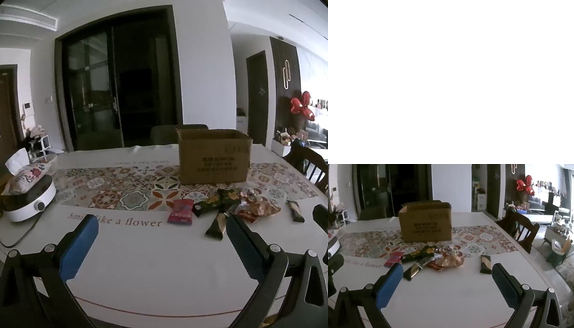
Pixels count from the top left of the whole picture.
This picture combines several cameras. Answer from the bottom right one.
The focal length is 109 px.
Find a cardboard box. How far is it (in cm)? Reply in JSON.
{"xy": [426, 223], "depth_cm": 45.5}
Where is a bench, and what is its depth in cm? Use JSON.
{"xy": [446, 294], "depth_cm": 24.9}
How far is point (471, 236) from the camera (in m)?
0.538
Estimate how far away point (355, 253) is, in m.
0.399
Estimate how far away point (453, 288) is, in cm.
26.8
